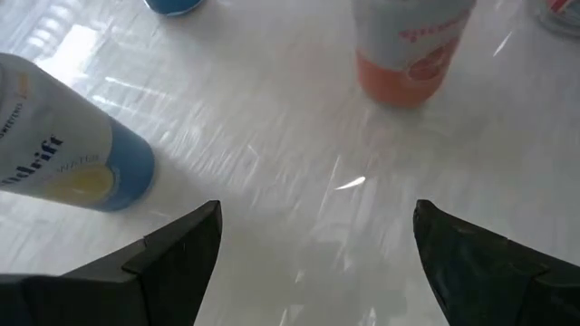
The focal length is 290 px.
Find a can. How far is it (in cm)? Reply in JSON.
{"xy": [77, 162], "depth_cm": 16.0}
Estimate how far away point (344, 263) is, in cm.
20.8
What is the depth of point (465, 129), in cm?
22.7
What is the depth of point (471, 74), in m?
0.240
